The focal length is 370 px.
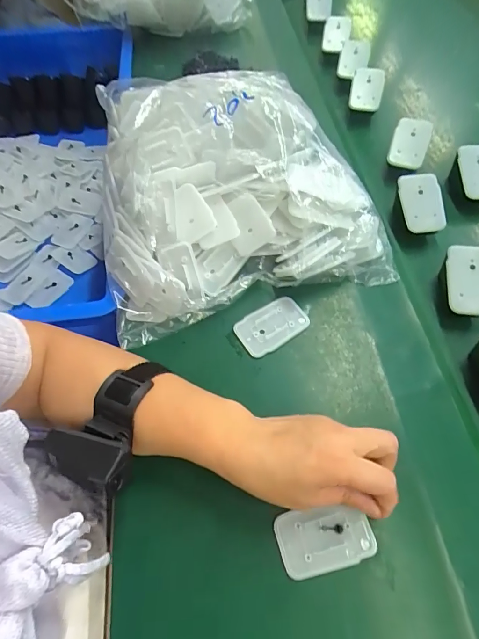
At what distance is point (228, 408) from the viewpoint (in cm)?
28.3

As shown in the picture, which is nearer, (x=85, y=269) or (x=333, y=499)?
(x=333, y=499)

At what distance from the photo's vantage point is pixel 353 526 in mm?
276

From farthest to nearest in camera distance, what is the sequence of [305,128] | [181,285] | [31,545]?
[305,128], [181,285], [31,545]

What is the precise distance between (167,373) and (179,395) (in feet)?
0.082

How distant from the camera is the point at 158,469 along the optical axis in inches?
11.55

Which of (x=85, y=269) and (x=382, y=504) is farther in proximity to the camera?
(x=85, y=269)

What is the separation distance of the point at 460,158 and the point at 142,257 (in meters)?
0.369

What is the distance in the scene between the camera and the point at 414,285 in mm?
391

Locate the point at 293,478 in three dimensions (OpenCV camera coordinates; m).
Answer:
(0.036, 0.106, 0.243)

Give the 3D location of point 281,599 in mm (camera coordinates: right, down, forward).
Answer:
(30, 199, 260)

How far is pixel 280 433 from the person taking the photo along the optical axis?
0.263 m

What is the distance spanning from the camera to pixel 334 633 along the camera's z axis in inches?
9.74

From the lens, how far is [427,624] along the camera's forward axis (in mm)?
243

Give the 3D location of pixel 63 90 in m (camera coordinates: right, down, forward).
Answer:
(-0.306, -0.397, 0.637)

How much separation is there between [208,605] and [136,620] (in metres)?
0.050

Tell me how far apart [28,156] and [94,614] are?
65.6cm

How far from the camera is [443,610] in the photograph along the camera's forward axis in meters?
0.248

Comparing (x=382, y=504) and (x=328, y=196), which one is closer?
(x=382, y=504)

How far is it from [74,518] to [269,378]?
18.3 cm

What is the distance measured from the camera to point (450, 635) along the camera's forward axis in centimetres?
24.1

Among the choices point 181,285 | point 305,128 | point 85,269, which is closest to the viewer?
point 181,285

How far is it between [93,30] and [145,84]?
0.912 feet
